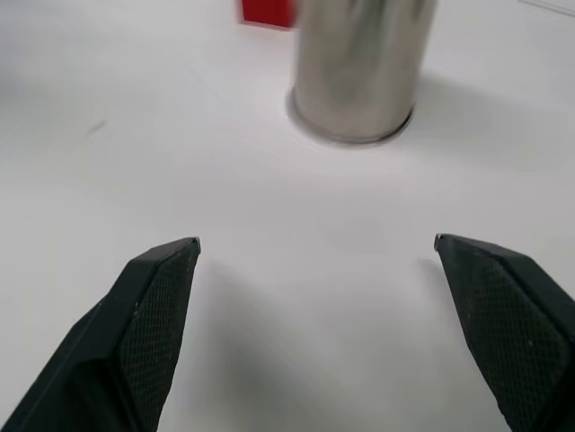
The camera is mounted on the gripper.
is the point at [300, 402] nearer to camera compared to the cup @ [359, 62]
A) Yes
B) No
A
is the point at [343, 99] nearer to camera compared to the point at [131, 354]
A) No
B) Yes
A
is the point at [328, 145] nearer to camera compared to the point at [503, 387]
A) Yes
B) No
B
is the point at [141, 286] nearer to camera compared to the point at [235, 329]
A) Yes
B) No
A
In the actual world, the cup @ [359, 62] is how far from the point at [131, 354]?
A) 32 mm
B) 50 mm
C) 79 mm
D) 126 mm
D
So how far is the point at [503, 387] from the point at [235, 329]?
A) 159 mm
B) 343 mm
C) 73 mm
C
